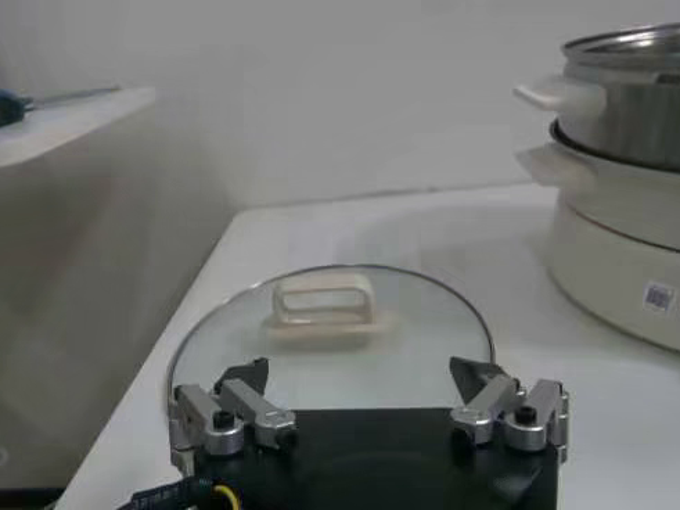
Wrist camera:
Q: Is it the case that the spot at 435,259 is closer to the camera than the spot at 457,151? Reply YES or NO.
A: YES
Q: Quick one: the spot at 151,254 or the spot at 526,53, which is farther out from the camera?
A: The spot at 151,254
Q: The spot at 36,336 or the spot at 141,47, farther from camera?
A: The spot at 36,336
Q: So how far away from us is the spot at 81,93 in this picture? [inches]
A: ~21.7 inches
